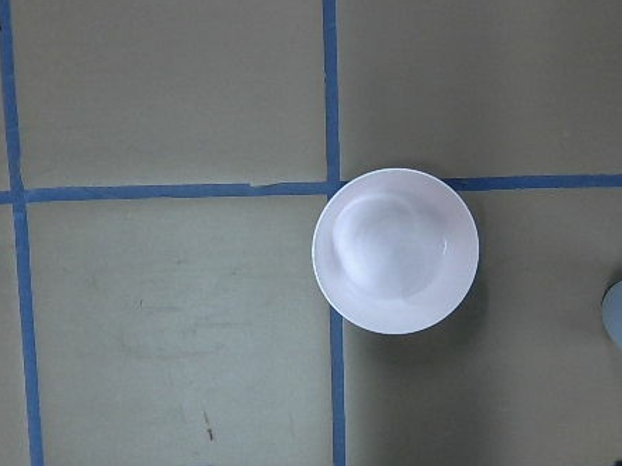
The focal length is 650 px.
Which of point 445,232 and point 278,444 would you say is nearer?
point 445,232

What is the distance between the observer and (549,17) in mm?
482

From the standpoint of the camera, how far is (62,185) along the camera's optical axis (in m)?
0.51

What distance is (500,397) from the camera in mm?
511

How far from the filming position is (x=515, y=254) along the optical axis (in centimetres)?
50.0

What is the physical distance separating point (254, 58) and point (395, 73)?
0.351ft

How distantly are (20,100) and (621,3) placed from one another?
0.46 metres

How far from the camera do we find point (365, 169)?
50.1 cm

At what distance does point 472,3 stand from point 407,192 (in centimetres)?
15.1

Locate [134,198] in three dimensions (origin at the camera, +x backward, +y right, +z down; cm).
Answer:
(-51.2, -13.5, -2.6)

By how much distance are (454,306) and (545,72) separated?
0.634 feet

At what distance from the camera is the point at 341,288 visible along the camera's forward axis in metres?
0.50

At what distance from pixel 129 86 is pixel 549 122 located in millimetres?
321

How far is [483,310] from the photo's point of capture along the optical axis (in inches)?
19.90

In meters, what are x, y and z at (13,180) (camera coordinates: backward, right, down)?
(-0.515, -0.227, -0.040)

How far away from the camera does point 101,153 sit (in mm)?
510

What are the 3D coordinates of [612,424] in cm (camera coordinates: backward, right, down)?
(-50.9, 24.5, 15.6)

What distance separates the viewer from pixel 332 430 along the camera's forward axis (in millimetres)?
521

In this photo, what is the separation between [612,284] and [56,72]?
459mm
